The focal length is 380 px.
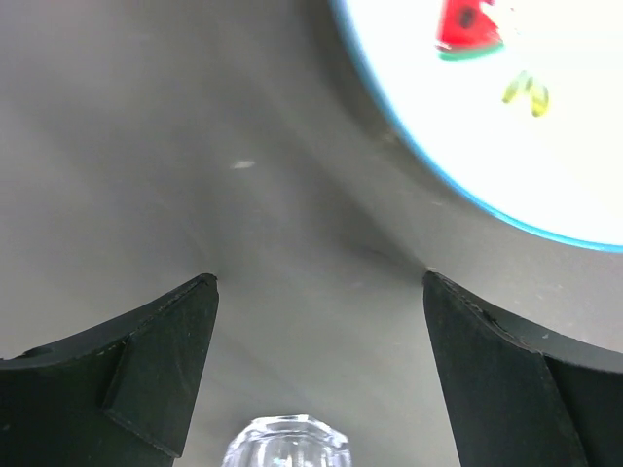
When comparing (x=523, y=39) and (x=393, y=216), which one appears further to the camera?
(x=393, y=216)

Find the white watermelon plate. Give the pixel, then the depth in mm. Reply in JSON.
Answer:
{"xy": [506, 107], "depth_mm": 117}

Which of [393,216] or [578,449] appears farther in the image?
[393,216]

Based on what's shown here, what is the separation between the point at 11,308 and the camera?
0.166 metres

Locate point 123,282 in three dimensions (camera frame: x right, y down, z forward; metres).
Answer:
(-0.080, 0.020, 0.157)

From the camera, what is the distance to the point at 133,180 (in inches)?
5.39

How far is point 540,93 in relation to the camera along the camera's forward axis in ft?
0.384

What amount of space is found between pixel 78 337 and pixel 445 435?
179 millimetres

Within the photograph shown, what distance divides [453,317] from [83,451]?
0.097 m

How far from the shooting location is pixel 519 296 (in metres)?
0.153

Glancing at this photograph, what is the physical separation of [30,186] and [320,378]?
14.3cm

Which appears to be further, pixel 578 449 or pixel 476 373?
pixel 476 373

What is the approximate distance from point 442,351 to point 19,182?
0.163 m

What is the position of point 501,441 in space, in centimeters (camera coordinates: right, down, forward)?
(4.2, 4.6, 8.4)

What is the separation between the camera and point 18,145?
133 mm

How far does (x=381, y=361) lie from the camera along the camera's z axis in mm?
171

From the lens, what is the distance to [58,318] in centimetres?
16.7

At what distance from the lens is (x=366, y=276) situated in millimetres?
152
